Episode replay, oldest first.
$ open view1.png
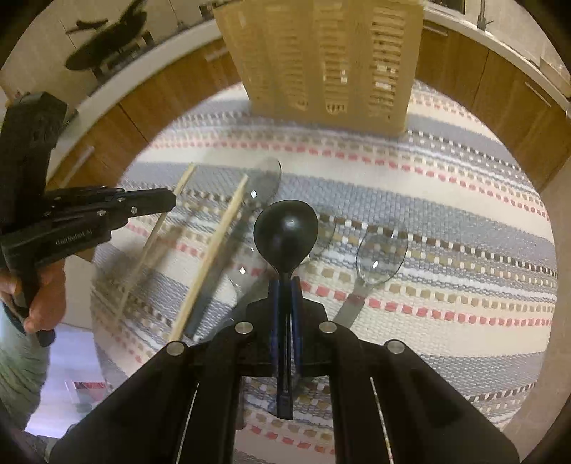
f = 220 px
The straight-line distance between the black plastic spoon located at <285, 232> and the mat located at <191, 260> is 4.3 inches.
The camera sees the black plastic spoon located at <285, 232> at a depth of 4.8 inches.
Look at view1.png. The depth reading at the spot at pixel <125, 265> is 7.8 inches.
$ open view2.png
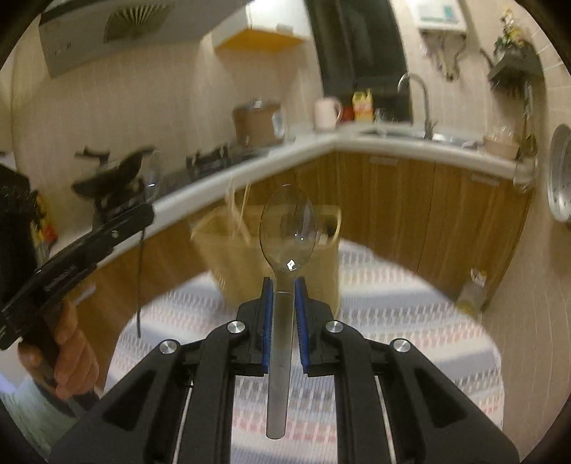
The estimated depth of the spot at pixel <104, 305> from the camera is 16.8 inches.
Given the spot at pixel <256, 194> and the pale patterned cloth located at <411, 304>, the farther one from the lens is the spot at pixel <256, 194>.
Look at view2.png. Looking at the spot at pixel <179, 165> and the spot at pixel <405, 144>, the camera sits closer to the spot at pixel <405, 144>.
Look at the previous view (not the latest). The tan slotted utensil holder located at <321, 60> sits 5.7 inches from the camera.
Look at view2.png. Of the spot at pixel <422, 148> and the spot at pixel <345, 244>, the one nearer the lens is the spot at pixel <345, 244>.
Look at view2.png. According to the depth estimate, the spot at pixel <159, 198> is 23.1 inches from the camera.
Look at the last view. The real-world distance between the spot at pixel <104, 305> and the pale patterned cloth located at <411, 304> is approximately 28.1 inches.
